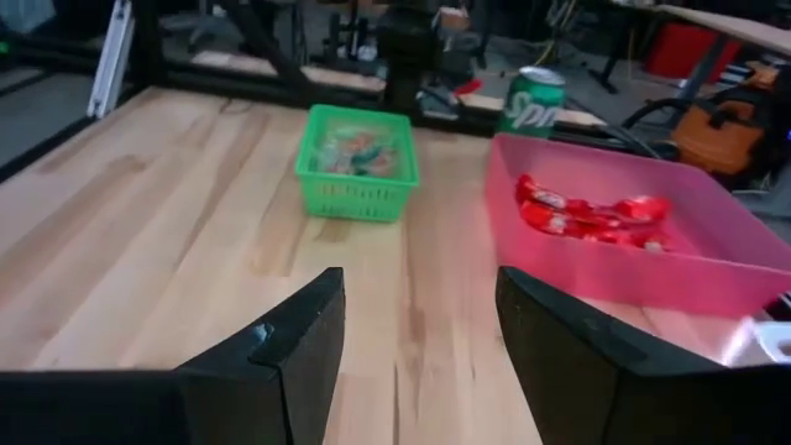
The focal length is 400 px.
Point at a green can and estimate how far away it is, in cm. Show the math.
Pixel: (537, 93)
Edge pixels: (523, 135), (545, 69)
Span in the image = sqrt((545 - 523)^2 + (135 - 69)^2) = 70 px
True span: about 8.3 cm
Distance = focal length * true span / span in the image = 400 * 8.3 / 70 = 47.4 cm
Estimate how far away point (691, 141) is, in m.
2.520
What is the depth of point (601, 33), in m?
4.013
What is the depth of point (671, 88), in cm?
397.5
